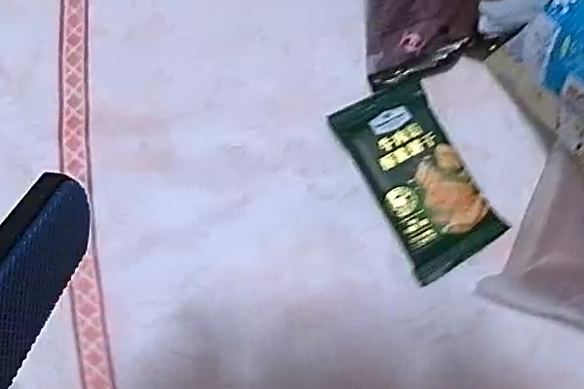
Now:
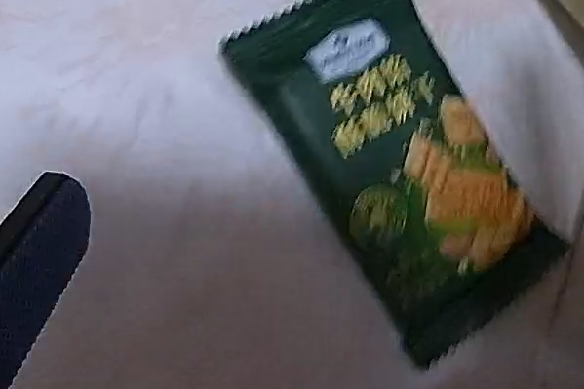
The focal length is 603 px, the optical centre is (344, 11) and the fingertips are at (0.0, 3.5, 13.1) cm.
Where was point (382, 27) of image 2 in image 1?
[408, 109]
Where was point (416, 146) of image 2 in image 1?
[421, 168]
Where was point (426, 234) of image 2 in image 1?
[425, 212]
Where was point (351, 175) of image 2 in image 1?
[388, 182]
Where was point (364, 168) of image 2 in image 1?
[394, 178]
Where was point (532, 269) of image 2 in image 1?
[489, 237]
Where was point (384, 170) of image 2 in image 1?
[404, 179]
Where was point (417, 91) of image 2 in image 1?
[424, 140]
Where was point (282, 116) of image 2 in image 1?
[356, 153]
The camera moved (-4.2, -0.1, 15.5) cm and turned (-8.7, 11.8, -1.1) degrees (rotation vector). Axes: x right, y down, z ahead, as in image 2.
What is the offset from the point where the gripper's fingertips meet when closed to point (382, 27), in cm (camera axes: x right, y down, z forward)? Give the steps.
Match in image 1: (408, 109)
Lens distortion: small
Without the rotation = (408, 109) rotated by (8.7, -11.8, 1.1) degrees = (282, 16)
Parallax in x = 282 - 382 = -100 px
Pixels from centre = 282 - 344 = -62 px
Depth = (focal length × move right - pixels from centre × move ahead) / parallax = (603 × (-4.2) - (-62) × 15.5) / (-100) = (-2532.6 - (-961)) / (-100) = -1571.6 / (-100) = 15.7 cm
Right of the camera = (x - centre x) × depth / focal length = (382 - 344) × 15.7 / 603 = 1.0 cm
Down from the camera = (y - centre y) × depth / focal length = (27 - 11) × 15.7 / 603 = 0.4 cm
Offset = (right, down, depth) - fingertips = (1.0, 0.4, 15.7) - (0.0, 3.5, 13.1) = (1.0, -3.1, 2.6) cm
If I closed now, would that point be between the fingertips? no
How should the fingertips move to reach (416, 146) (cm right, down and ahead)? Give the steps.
Match in image 1: (421, 168)
Lens distortion: small
Without the rotation = (421, 168) rotated by (8.7, -11.8, 1.1) degrees = (294, 73)
Parallax in x = 294 - 416 = -122 px
Pixels from centre = 294 - 344 = -50 px
Depth = (focal length × move right - pixels from centre × move ahead) / parallax = (603 × (-4.2) - (-50) × 15.5) / (-122) = (-2532.6 - (-775)) / (-122) = -1757.6 / (-122) = 14.4 cm
Right of the camera = (x - centre x) × depth / focal length = (416 - 344) × 14.4 / 603 = 1.7 cm
Down from the camera = (y - centre y) × depth / focal length = (146 - 11) × 14.4 / 603 = 3.2 cm
Offset = (right, down, depth) - fingertips = (1.7, 3.2, 14.4) - (0.0, 3.5, 13.1) = (1.7, -0.3, 1.3) cm
If I closed now, would that point be between the fingertips? maybe
